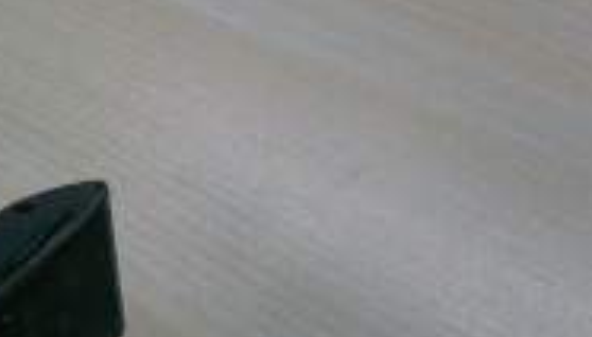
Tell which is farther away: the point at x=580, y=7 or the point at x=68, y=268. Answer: point at x=580, y=7
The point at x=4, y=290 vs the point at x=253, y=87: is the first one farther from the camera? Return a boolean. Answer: false
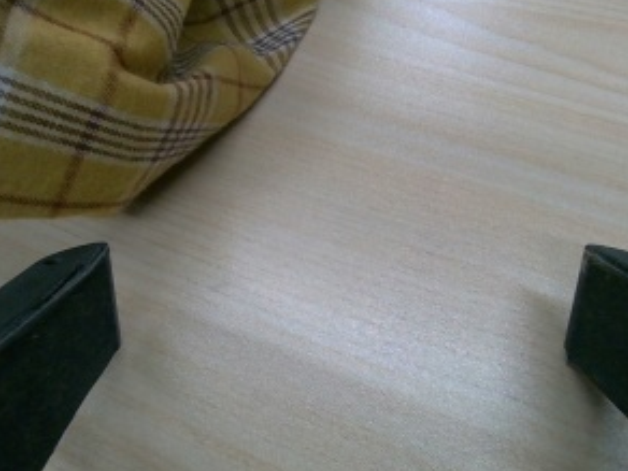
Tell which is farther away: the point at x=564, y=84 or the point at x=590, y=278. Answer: point at x=564, y=84
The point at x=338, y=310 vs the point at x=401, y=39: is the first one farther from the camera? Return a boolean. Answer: false
